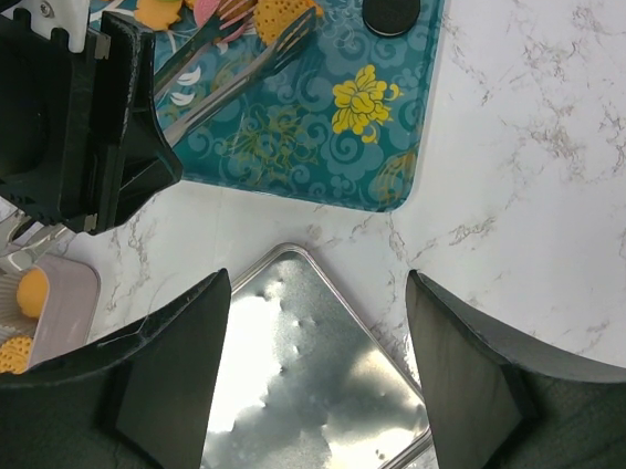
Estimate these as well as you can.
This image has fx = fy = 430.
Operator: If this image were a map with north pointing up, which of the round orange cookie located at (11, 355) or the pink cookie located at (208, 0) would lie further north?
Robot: the pink cookie
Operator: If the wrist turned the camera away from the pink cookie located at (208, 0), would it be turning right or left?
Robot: right
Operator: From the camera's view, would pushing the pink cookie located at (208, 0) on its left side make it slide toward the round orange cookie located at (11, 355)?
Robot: no
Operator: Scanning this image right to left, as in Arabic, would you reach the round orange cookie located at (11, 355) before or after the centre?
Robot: after
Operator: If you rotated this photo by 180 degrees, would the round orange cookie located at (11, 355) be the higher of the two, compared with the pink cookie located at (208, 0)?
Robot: yes
